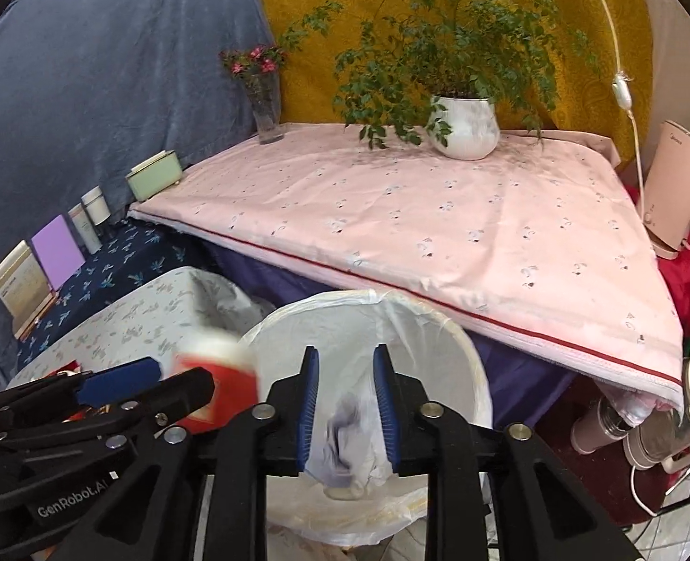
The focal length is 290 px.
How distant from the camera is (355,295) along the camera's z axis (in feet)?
1.06

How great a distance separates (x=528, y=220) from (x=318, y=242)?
29.4 centimetres

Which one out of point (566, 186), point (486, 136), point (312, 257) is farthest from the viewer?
point (486, 136)

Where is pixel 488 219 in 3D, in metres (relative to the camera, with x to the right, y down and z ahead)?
(0.196, -0.084, 0.362)

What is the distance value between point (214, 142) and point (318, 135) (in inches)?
18.39

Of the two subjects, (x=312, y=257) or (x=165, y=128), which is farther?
(x=165, y=128)

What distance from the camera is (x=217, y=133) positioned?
1016 millimetres

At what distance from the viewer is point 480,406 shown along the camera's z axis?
196 mm

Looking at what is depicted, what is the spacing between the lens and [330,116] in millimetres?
1006

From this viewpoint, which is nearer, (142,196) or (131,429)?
(131,429)

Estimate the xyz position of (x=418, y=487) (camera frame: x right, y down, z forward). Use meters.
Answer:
(0.055, 0.152, 0.171)

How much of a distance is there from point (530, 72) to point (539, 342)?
0.50 meters

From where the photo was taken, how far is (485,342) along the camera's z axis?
0.27 m

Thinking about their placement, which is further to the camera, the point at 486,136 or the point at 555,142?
the point at 555,142

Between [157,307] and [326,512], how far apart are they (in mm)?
388

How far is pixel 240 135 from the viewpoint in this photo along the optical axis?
1098mm

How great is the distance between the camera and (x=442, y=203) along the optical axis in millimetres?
412

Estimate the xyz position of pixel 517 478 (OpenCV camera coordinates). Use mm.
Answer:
(42, 48, 49)

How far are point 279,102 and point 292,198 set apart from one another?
755mm

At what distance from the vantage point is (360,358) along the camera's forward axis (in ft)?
1.23

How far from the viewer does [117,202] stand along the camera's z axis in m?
0.81

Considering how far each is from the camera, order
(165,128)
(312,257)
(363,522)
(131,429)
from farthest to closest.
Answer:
(165,128)
(312,257)
(363,522)
(131,429)

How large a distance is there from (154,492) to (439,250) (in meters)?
0.33
